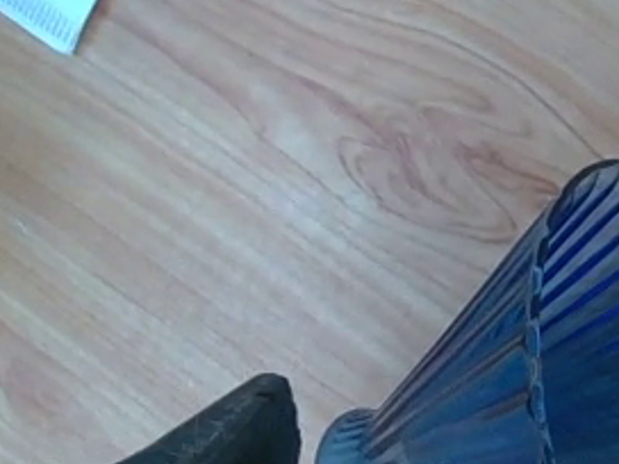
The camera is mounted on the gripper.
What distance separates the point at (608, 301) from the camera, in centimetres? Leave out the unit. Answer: 16.6
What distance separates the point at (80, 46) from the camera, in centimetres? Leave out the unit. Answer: 25.7
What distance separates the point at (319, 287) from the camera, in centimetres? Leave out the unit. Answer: 23.4
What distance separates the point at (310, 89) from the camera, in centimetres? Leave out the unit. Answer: 23.5
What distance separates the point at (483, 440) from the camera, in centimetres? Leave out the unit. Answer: 14.8
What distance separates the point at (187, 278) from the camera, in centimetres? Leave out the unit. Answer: 24.7
